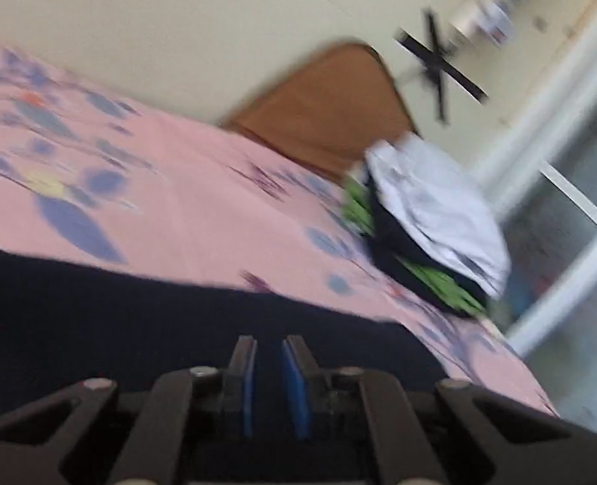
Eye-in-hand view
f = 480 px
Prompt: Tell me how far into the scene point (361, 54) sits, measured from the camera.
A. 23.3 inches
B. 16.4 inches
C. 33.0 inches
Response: A.

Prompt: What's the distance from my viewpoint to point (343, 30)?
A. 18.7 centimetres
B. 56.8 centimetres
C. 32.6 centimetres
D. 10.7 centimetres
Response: B.

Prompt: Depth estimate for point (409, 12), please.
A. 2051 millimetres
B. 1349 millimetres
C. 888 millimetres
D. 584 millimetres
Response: D.

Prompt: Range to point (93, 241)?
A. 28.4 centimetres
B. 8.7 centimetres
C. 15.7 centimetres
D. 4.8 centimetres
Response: A.

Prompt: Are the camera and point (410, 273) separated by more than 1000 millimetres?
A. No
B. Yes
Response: A.

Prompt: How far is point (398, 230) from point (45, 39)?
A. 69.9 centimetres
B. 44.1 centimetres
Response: B.

